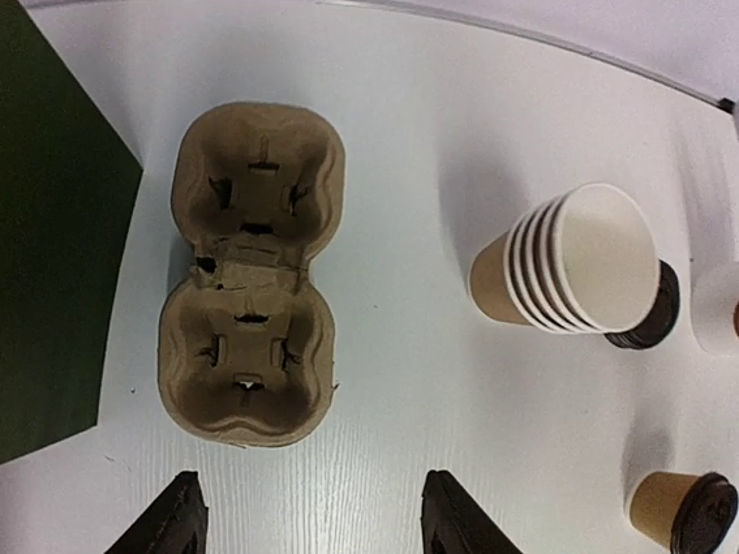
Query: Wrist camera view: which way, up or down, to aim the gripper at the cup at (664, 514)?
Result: down
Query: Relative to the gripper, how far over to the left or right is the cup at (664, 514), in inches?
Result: 12.4 in to the right
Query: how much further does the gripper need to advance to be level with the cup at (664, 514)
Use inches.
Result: 3.5 in
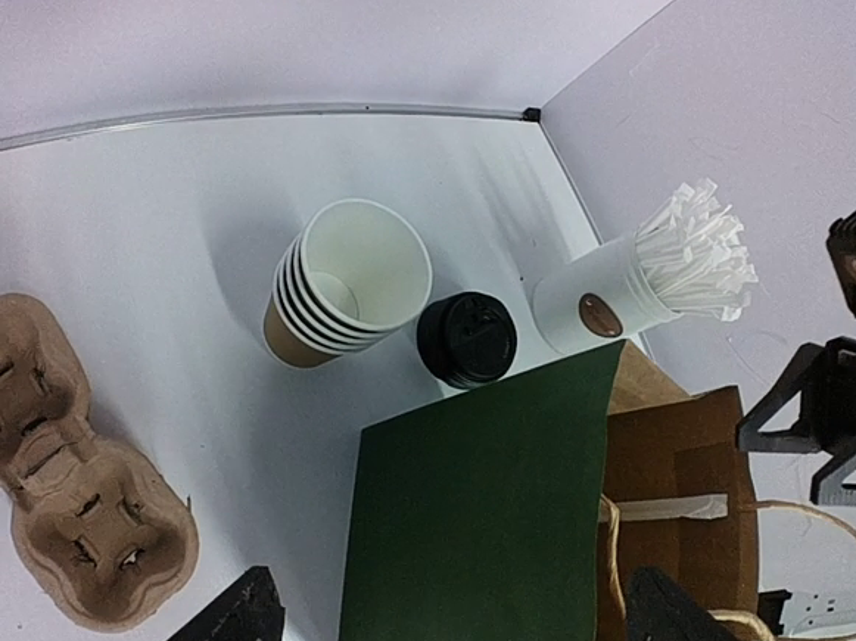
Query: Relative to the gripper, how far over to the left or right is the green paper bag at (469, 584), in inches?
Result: 0.2 in to the right
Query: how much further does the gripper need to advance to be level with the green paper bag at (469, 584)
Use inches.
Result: 3.4 in
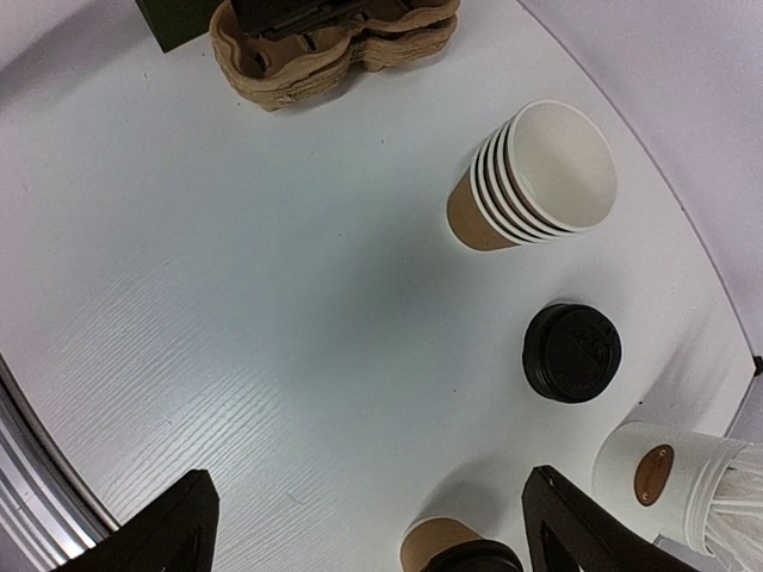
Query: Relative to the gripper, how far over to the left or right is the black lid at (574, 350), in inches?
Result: 7.0 in to the right
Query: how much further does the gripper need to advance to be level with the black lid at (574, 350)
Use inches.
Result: 8.0 in
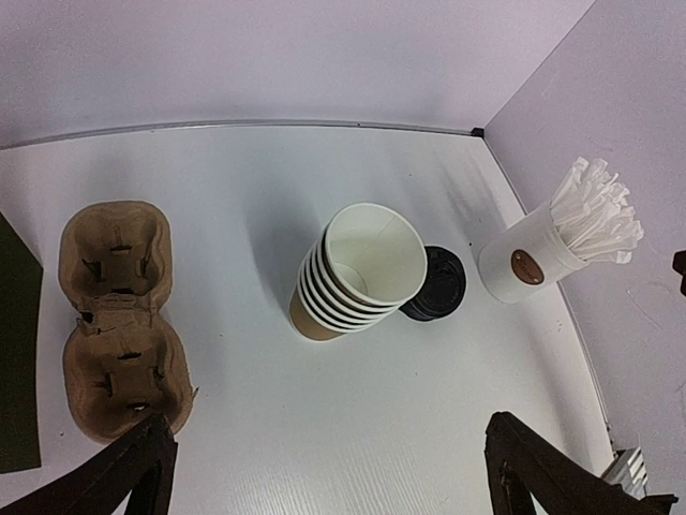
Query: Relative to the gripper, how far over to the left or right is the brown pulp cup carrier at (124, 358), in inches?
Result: 7.4 in to the left
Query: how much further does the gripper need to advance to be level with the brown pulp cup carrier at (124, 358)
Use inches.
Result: 6.0 in
